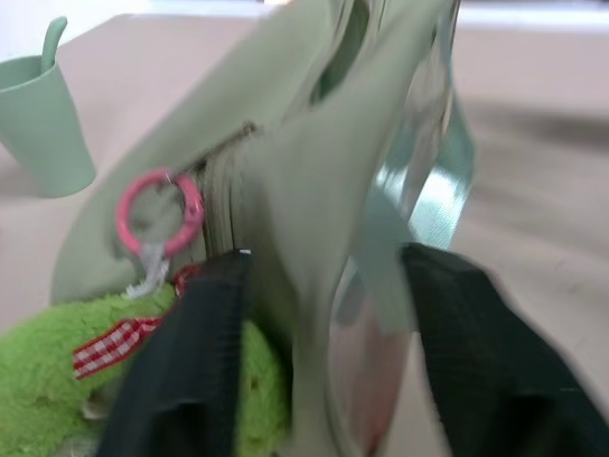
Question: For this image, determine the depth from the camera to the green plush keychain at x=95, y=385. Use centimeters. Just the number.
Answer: 8.8

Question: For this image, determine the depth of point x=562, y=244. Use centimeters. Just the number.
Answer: 29.7

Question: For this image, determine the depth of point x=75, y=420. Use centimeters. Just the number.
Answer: 8.8

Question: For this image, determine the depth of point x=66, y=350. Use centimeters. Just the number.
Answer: 8.9

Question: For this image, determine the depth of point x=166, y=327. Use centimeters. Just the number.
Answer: 6.9

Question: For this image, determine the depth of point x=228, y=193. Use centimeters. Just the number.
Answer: 10.7

